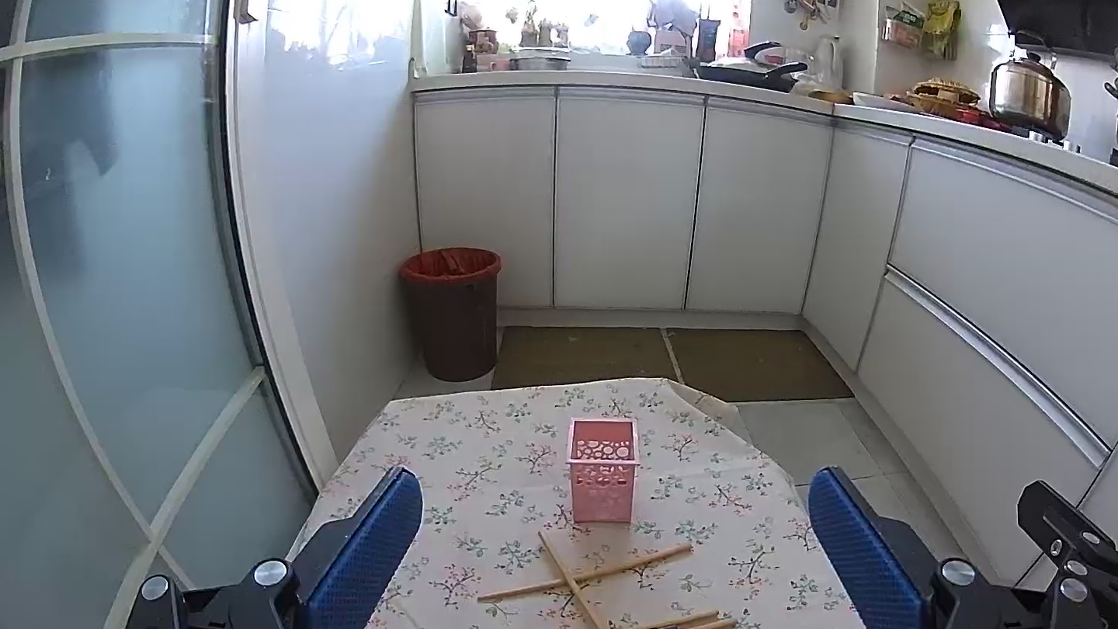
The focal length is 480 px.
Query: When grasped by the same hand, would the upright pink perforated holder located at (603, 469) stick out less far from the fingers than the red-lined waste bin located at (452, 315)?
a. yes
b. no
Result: a. yes
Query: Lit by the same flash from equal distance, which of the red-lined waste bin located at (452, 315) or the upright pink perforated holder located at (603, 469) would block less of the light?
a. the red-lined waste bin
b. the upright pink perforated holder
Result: b. the upright pink perforated holder
